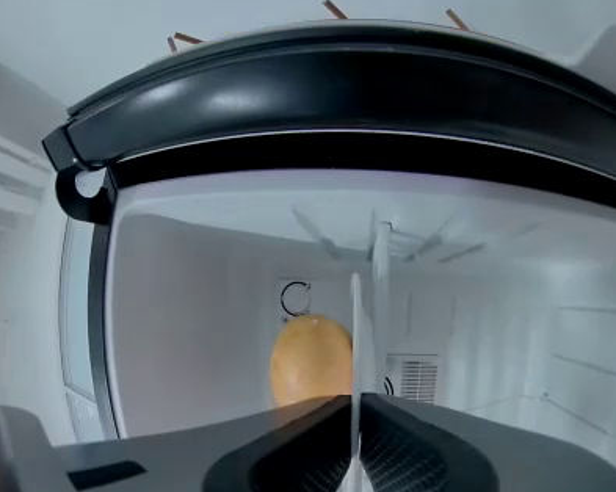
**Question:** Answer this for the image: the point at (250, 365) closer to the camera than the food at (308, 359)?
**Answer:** No.

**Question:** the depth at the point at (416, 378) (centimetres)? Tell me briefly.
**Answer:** The camera is separated from the point at (416, 378) by 24.7 centimetres.

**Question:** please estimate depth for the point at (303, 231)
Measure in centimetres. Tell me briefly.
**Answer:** Measured from the camera, the point at (303, 231) is 16.0 centimetres away.

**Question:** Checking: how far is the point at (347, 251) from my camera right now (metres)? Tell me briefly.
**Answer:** In camera coordinates, the point at (347, 251) has a depth of 0.215 metres.

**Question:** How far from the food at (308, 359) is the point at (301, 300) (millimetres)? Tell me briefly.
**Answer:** The point at (301, 300) and the food at (308, 359) are 170 millimetres apart.

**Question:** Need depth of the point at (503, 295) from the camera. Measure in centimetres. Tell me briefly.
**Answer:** The point at (503, 295) has a depth from the camera of 23.7 centimetres.

